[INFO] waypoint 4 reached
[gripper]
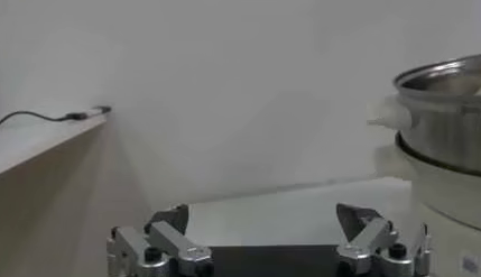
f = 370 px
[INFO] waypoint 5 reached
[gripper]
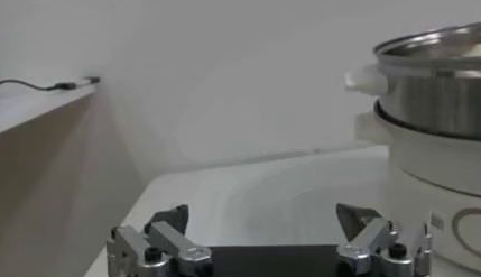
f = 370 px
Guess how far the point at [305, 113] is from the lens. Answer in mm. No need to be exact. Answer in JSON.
{"estimate_mm": 717}
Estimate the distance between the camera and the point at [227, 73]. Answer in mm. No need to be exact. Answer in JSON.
{"estimate_mm": 708}
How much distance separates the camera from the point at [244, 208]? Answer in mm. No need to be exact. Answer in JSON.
{"estimate_mm": 579}
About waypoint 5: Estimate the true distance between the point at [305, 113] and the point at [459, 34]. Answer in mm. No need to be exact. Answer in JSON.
{"estimate_mm": 295}
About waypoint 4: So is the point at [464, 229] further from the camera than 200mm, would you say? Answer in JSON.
{"estimate": true}
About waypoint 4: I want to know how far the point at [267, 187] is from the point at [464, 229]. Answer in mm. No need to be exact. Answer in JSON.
{"estimate_mm": 424}
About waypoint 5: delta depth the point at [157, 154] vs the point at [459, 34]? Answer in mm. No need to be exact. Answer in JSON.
{"estimate_mm": 274}
